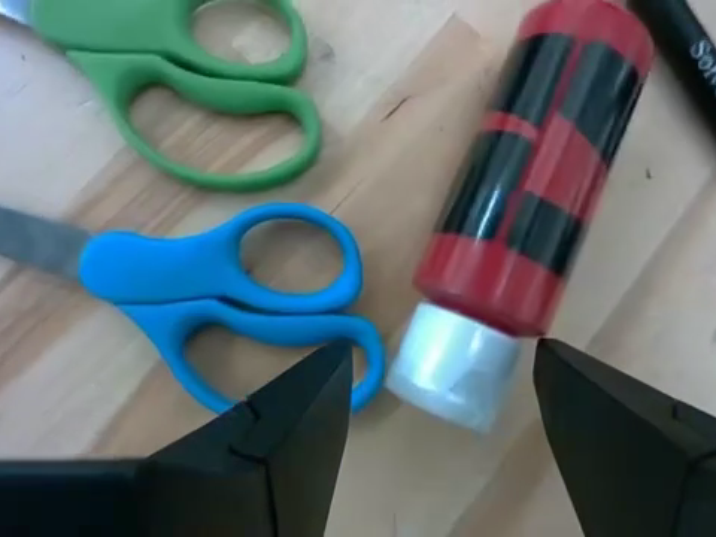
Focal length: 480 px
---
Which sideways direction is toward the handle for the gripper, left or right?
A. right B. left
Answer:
B
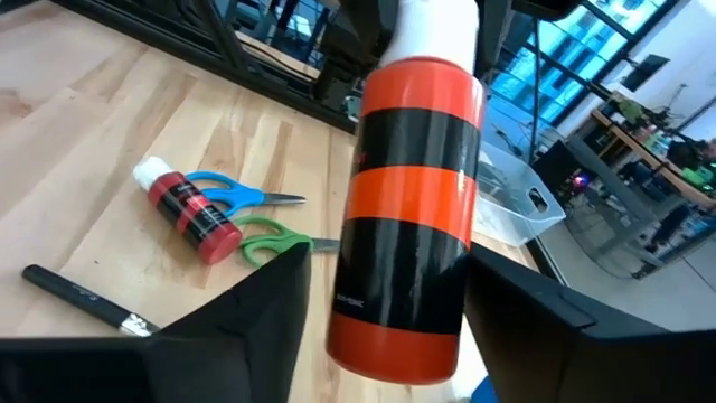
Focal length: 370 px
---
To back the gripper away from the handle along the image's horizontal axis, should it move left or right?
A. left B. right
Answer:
B
